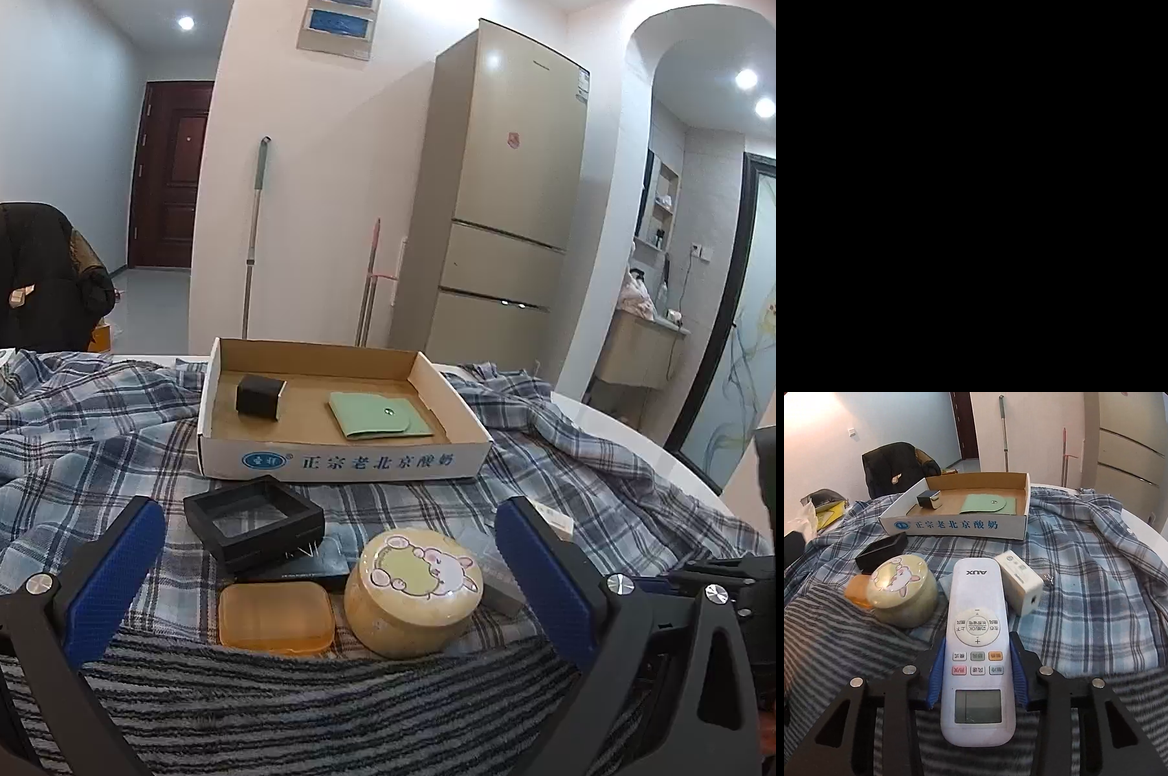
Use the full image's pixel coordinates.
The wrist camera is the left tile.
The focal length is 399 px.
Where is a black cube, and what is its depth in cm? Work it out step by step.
Location: (261, 395)
Edge pixels: (254, 416), (262, 376)
Span in pixels = sqrt((262 - 254)**2 + (416 - 376)**2) = 41 px
Real span ~ 3.9 cm
Depth = focal length * real span / span in pixels = 399 * 3.9 / 41 = 38.0 cm
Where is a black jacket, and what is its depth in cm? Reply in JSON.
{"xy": [21, 269], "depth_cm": 103.6}
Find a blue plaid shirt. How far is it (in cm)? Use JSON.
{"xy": [7, 464], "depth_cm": 21.1}
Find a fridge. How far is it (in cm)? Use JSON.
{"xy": [506, 204], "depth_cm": 121.6}
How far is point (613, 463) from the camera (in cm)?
35.1
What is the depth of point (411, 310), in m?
1.617
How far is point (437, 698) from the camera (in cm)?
12.9
